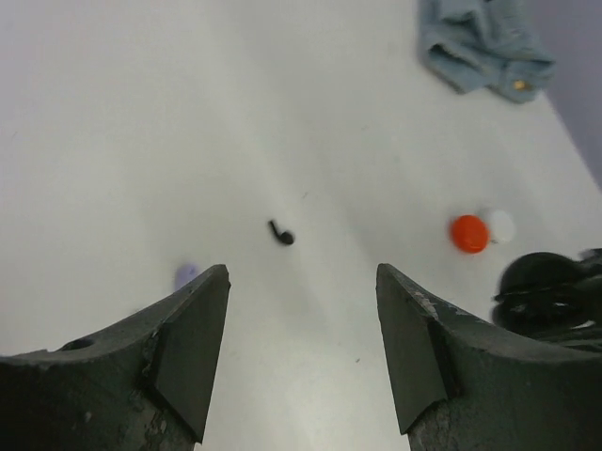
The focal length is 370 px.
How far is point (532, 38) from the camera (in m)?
0.548
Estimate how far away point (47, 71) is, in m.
0.338
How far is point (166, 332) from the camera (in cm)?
8.3
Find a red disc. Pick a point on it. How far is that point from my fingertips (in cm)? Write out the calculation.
Where the fingertips would meet: pixel (300, 272), depth ≈ 14.9 cm
Red disc: pixel (468, 232), depth ≈ 44.2 cm
Ahead = object depth - fingertip depth = 44.2 - 14.9 = 29.3 cm
Right of the fingertips ≈ 19.8 cm
Down from the fingertips ≈ -1.0 cm
Total distance = √(ahead² + right² + down²) = √(29.3² + 19.8² + (-1.0)²) = 35.4 cm
